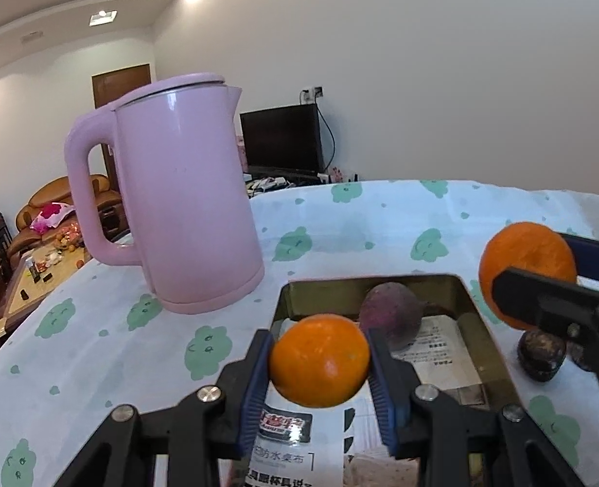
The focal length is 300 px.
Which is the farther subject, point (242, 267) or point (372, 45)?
point (372, 45)

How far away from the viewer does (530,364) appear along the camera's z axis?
157mm

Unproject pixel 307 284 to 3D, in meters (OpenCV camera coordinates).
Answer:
(0.006, 0.034, 0.243)

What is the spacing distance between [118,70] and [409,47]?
150.36 inches

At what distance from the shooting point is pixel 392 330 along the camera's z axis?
0.633 feet

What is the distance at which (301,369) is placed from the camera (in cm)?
8.9

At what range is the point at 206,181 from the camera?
26.2 cm

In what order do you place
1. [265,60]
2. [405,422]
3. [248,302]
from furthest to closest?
1. [265,60]
2. [248,302]
3. [405,422]

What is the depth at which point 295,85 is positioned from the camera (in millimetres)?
1817

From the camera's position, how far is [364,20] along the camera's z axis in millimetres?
1283

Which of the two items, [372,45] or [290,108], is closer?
[372,45]

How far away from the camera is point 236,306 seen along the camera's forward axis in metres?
0.295

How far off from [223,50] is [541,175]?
8.446ft

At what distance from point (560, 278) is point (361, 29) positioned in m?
1.753

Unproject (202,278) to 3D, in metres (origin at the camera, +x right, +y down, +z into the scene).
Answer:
(-0.097, 0.034, 0.282)

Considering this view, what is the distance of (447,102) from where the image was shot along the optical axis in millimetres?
1189

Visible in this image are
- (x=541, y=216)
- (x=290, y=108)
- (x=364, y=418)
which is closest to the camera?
(x=364, y=418)

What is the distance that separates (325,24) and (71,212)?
304.1 centimetres

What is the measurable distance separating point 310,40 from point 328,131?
63.7cm

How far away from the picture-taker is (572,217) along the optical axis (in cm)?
33.0

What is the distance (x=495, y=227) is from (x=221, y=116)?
1.241 feet

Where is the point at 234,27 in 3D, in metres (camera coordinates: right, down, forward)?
(-0.582, -1.838, 1.989)

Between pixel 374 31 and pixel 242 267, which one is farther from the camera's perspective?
pixel 374 31
